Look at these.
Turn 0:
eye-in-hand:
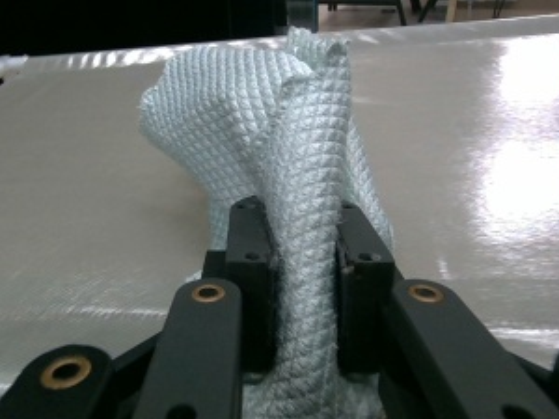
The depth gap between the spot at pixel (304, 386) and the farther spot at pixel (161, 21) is one hundred thirty-three centimetres.
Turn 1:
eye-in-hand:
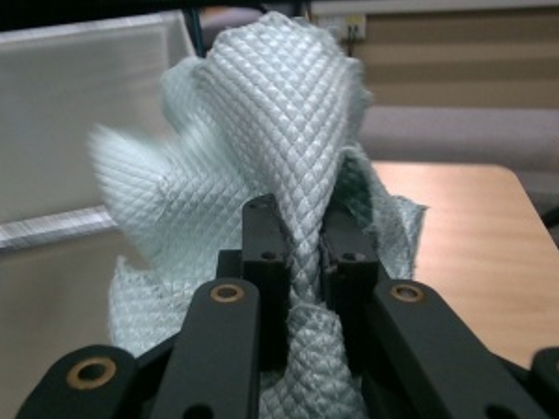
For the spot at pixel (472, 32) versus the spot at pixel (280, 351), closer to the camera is the spot at pixel (280, 351).
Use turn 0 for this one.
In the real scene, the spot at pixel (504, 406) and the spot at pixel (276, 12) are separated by one hundred sixty-three centimetres, point to point.
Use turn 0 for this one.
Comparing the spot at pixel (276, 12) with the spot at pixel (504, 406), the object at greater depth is the spot at pixel (276, 12).
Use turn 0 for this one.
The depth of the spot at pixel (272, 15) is one hundred forty-seven centimetres.
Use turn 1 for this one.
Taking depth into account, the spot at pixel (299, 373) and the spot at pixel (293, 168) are four centimetres apart.
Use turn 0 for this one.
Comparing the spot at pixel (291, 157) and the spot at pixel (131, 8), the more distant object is the spot at pixel (131, 8).
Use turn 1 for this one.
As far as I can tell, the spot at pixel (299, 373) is seven centimetres from the camera.
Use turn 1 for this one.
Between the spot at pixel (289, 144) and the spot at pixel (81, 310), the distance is thirty-four centimetres.
